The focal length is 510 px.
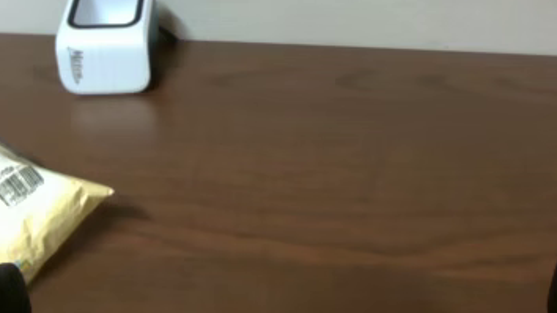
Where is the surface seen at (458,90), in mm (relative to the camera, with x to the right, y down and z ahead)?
(179, -66, 503)

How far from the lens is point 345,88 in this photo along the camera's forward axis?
0.510 metres

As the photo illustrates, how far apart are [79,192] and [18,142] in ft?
0.548

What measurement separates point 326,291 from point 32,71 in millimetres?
425

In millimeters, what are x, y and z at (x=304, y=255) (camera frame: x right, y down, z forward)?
(17, 63, 330)

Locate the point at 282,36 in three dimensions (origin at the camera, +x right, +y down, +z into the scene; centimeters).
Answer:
(0.5, -14.1, 59.4)

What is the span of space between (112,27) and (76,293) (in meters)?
0.264

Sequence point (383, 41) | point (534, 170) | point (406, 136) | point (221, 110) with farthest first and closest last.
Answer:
point (383, 41), point (221, 110), point (406, 136), point (534, 170)

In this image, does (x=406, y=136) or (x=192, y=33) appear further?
(x=192, y=33)

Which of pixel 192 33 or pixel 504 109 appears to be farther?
pixel 192 33

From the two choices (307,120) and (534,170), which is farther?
(307,120)

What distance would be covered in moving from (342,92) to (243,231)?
212 mm

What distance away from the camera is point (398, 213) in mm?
361

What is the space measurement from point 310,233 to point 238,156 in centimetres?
10.4

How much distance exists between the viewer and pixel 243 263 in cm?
32.6

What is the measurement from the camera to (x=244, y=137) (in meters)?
0.441

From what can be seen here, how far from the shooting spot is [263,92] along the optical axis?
50.7 cm

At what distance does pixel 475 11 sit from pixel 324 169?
28.4cm

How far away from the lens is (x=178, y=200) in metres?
0.377

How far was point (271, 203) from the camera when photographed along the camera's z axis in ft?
1.219

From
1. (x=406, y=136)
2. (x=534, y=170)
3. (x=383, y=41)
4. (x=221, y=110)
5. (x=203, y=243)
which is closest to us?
(x=203, y=243)

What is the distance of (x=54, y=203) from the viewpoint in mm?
310

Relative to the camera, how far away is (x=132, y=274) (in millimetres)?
321
